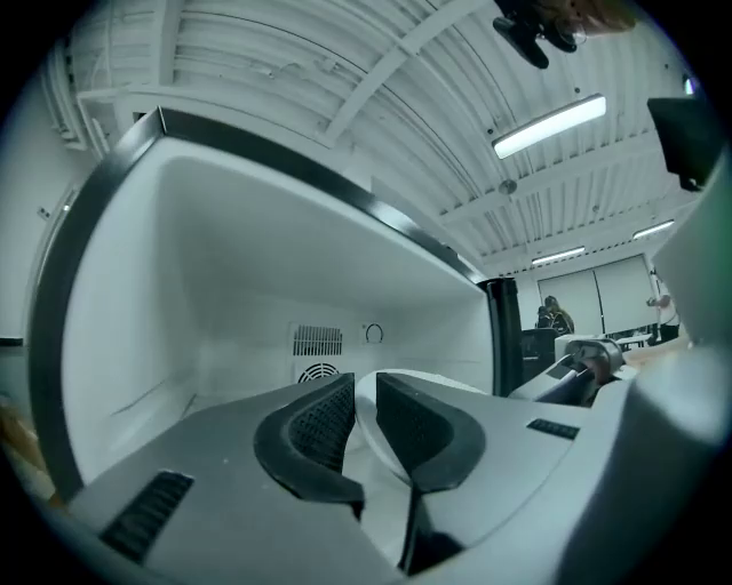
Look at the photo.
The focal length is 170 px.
What's the range from the camera to pixel column 321, row 200 in centimetres? Roughly is fine.
Answer:
About 10 cm
Range to pixel column 297, row 205 in centimetres? Roughly is fine.
Answer:
About 9 cm
which of pixel column 348, row 215 and pixel column 245, row 370 does the camera see from farther away
Answer:
Pixel column 245, row 370
how far apart pixel column 297, row 205 and pixel column 348, row 215
Answer in centimetres. Roughly is fine.
Answer:
About 3 cm
Find the depth of pixel column 507, row 235. Answer in centimetres. Roughly is fine.
Answer:
About 290 cm
Give the depth of pixel column 256, row 337 relative to the camera. Answer in centimetres. Roughly is fine.
Answer:
About 23 cm
For this image, is pixel column 432, row 179 less than 120 cm away from the camera? (yes/no)
Answer:
No
